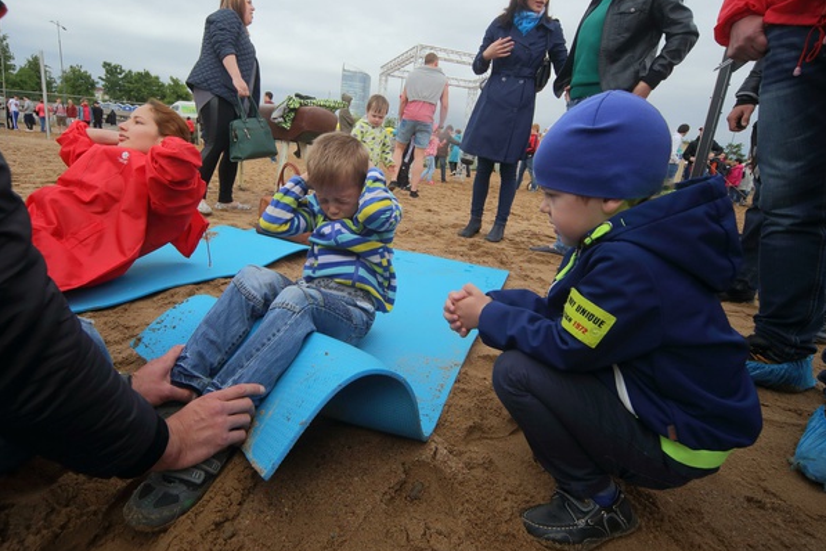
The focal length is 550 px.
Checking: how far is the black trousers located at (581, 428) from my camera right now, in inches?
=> about 37.1 in
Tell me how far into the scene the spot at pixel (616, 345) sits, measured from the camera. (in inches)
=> about 34.7 in
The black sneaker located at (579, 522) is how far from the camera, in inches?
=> about 37.9 in
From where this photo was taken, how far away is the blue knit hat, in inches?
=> about 37.5 in
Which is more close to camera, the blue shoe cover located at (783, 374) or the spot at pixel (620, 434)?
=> the spot at pixel (620, 434)
